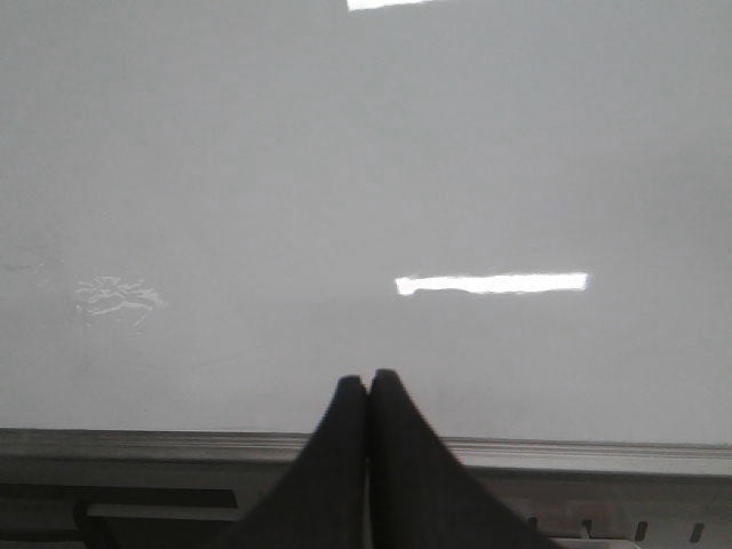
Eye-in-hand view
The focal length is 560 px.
**Camera distance of the spot at (109,157)?**
0.387 m

**Compute the norm of the vector from the spot at (595,162) to the spot at (109,157).**
0.319 m

**Depth of the spot at (567,447) from the viewer?**
0.339 m

**Let me know the depth of the spot at (138,102).**
0.384 m

**Would you say the spot at (315,528) lies more than 0.03 m from where the camera is? Answer yes or no.**
yes

**Where along the depth axis is the spot at (678,21), counting from the camera?**
0.335 m

**From where this photo was taken, how far away is the spot at (427,379)?**
0.353 m

